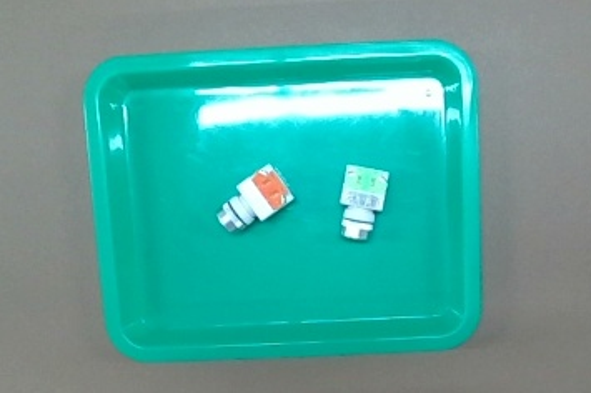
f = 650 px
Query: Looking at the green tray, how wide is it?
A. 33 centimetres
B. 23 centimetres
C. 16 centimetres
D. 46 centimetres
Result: A
